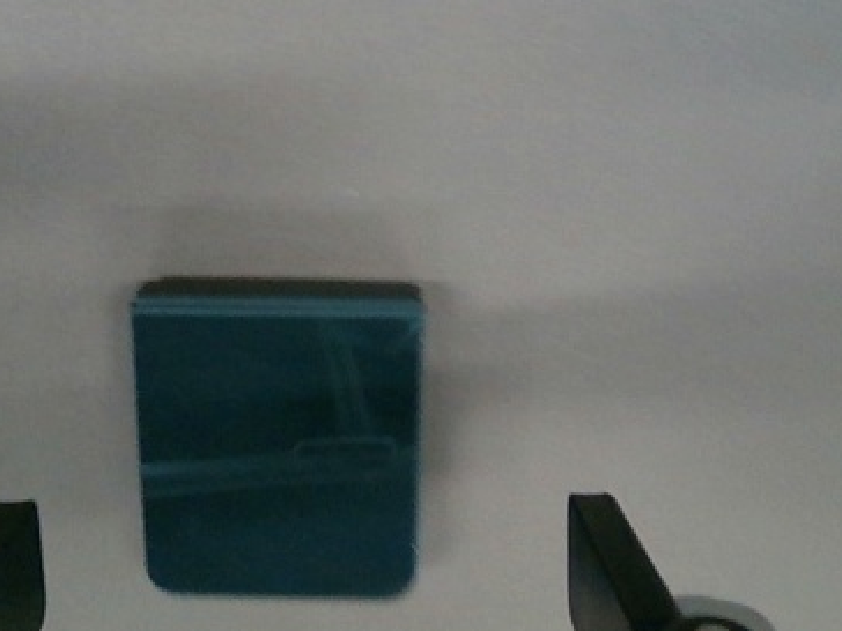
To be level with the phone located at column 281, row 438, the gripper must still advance 2.1 inches.
